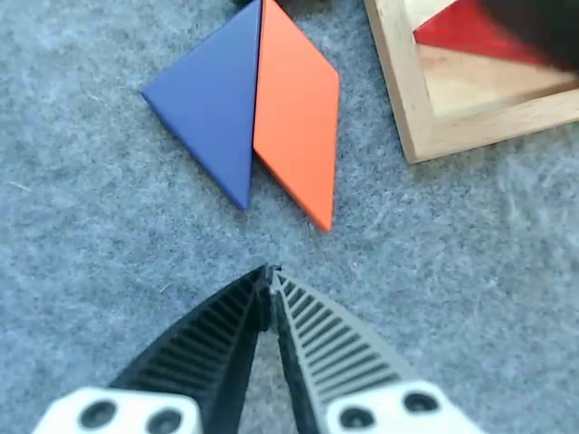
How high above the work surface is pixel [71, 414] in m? 0.056
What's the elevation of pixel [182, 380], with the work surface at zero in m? 0.045
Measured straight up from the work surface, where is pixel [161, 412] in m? 0.057
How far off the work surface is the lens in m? 0.129
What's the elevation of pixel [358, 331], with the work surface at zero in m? 0.037
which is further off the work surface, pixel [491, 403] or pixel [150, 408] pixel [150, 408]
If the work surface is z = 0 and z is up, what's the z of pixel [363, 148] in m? 0.000
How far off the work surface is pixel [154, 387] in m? 0.047
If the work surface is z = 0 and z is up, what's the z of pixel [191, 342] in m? 0.035
